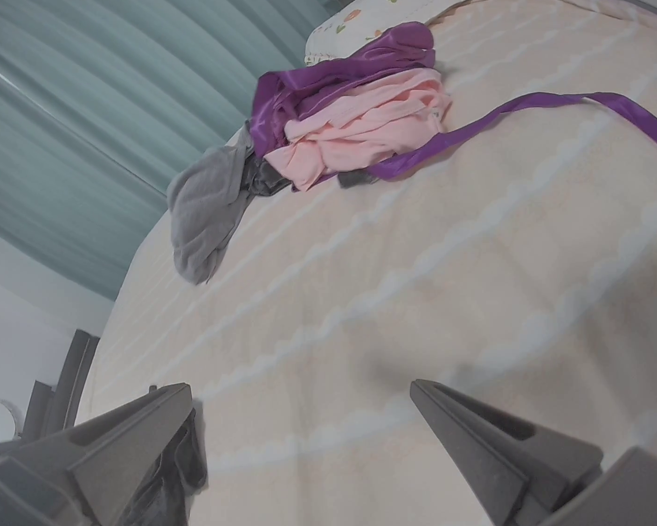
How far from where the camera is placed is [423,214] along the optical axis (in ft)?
0.595

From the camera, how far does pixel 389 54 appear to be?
196 mm

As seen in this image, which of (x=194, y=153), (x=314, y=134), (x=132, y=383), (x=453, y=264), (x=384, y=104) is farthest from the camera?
(x=194, y=153)

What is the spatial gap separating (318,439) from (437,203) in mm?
188

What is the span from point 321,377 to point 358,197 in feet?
0.546

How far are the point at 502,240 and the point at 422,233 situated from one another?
2.18 inches

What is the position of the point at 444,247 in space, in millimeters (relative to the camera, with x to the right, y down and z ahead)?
(78, -10, 158)

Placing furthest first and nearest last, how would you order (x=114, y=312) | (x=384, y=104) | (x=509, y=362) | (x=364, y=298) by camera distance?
1. (x=114, y=312)
2. (x=384, y=104)
3. (x=364, y=298)
4. (x=509, y=362)

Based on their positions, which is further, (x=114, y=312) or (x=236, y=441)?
(x=114, y=312)

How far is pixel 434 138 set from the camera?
0.189m

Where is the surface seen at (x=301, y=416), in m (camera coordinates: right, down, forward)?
(-0.017, 0.108, 0.153)

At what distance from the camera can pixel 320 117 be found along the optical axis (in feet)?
0.749

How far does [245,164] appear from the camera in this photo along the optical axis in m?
0.381

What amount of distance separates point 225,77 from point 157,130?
52.2cm

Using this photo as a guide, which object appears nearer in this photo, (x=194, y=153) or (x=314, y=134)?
(x=314, y=134)

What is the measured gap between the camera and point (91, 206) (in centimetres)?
126.4

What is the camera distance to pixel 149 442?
5.4 cm

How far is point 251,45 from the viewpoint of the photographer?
3.144ft

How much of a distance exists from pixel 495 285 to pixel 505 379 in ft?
0.168

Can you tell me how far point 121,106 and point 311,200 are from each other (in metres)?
1.563

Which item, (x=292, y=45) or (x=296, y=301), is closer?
(x=296, y=301)

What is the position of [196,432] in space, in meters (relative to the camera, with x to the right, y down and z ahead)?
(-0.135, 0.181, 0.198)

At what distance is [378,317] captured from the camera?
161 mm
